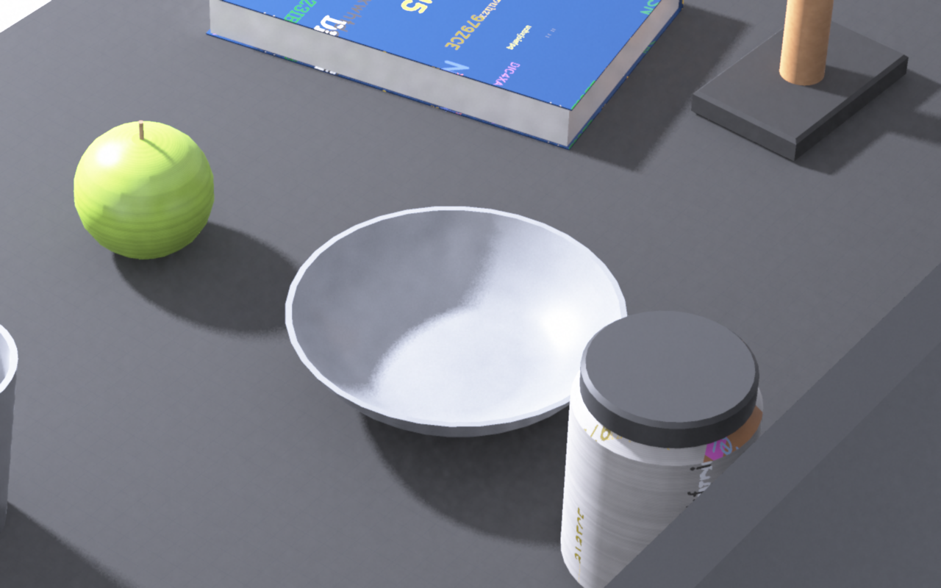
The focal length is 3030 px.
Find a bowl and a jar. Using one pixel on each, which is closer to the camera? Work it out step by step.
Bowl: at (451, 318), depth: about 148.2 cm
Jar: at (650, 432), depth: about 126.6 cm
Compare the depths: 126.6 < 148.2
Answer: jar
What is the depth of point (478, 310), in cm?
148.7
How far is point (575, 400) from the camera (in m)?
1.299
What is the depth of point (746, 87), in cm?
161.9
